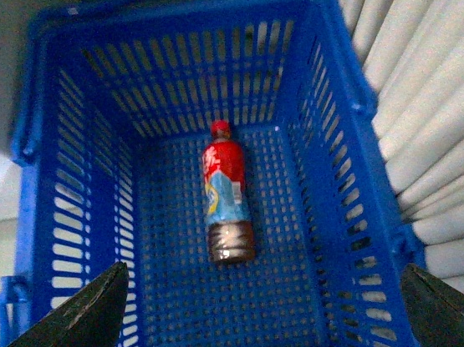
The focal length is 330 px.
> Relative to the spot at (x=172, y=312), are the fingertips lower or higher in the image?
Higher.
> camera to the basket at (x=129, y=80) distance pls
42.4 centimeters.
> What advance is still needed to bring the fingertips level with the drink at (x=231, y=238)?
30.0 centimeters.
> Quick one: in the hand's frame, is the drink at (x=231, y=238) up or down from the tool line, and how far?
20.8 centimeters down.
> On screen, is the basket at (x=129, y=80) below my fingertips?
No.
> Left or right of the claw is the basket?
Left.
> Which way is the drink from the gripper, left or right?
Left.
